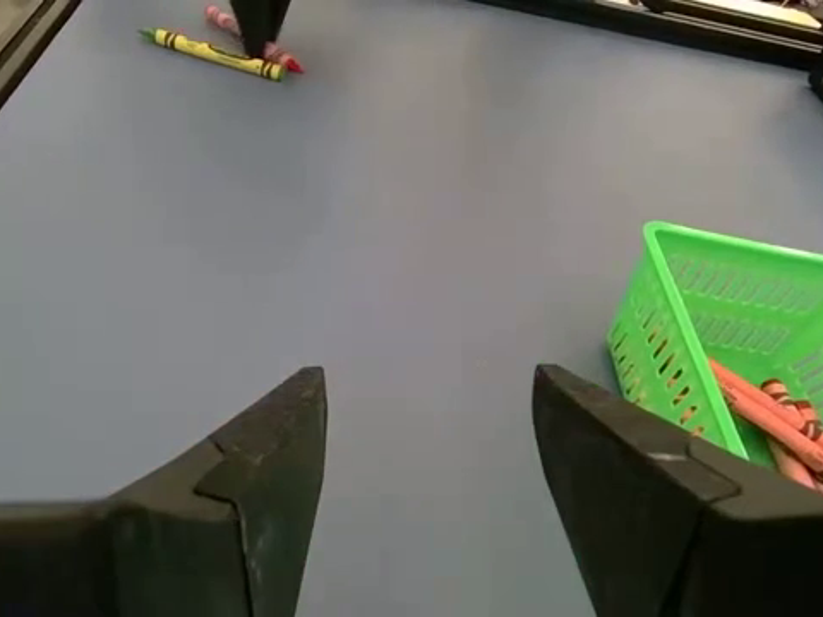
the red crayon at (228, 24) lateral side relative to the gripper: left
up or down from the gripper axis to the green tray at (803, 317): down
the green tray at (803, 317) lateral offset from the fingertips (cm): 18 right
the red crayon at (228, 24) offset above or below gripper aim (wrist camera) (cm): 10 up
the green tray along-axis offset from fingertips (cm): 13
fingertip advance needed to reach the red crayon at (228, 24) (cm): 31
